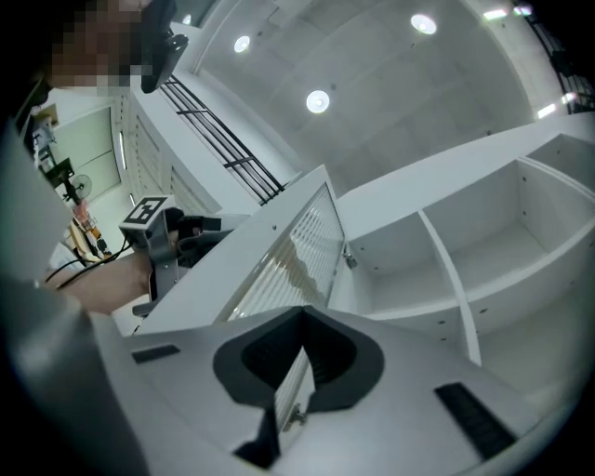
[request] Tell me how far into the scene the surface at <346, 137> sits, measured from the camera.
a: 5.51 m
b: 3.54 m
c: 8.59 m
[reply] b: 3.54 m
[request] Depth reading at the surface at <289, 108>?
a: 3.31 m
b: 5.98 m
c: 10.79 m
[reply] a: 3.31 m
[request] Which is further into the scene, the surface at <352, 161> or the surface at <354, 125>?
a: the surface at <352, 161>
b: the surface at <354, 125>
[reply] a: the surface at <352, 161>
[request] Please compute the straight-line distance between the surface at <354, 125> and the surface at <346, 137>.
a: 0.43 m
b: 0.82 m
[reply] a: 0.43 m
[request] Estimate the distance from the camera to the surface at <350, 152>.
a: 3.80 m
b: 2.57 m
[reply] a: 3.80 m
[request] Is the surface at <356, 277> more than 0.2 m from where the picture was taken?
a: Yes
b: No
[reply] a: Yes
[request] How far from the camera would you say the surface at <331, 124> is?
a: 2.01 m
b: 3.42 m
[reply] b: 3.42 m
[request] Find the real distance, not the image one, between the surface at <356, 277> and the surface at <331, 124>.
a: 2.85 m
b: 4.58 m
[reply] b: 4.58 m
